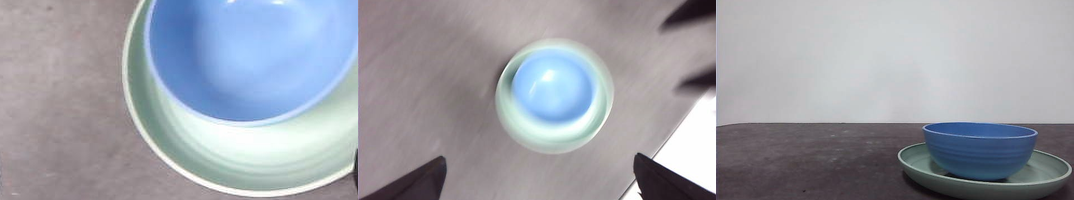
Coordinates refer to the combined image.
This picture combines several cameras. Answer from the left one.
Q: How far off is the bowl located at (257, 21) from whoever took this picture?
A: 35.2 cm
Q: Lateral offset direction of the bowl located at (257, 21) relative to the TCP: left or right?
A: right
